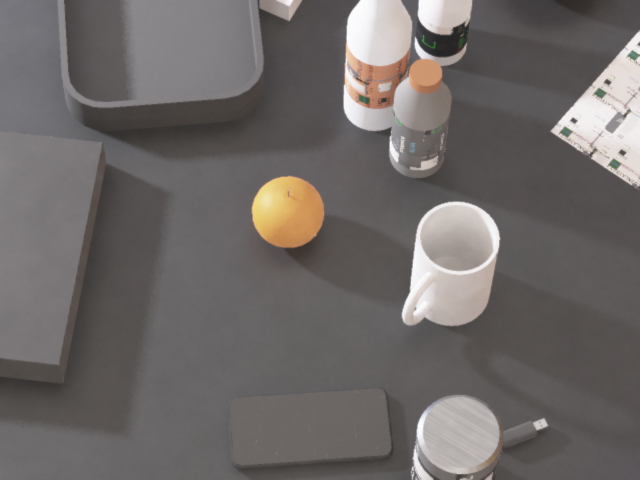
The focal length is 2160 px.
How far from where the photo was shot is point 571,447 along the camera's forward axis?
1956 millimetres

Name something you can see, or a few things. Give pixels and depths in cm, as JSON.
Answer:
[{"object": "bottle", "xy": [420, 121], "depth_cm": 200.1}, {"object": "can", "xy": [458, 441], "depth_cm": 183.7}]

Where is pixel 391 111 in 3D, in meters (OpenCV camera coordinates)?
(0.069, -0.125, 2.092)

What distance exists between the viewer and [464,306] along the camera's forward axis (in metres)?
1.982

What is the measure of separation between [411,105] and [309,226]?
14.7 cm

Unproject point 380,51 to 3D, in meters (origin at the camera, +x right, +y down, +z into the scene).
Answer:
(0.056, -0.174, 1.994)

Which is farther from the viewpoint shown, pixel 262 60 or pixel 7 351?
pixel 262 60

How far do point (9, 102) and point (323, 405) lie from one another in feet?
1.479

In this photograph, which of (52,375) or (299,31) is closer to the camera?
(52,375)

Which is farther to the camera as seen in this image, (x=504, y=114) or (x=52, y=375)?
(x=504, y=114)

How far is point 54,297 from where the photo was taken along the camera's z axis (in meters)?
1.976

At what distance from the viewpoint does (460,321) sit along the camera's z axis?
200.8cm

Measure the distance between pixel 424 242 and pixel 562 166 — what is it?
0.623ft

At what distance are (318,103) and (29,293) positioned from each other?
35.6 cm

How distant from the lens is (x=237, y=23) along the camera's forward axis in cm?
217.0

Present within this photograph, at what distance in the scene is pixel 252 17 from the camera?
6.977 feet

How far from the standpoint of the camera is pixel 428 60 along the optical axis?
1.982 metres

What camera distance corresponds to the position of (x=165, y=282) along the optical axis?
2.030 m
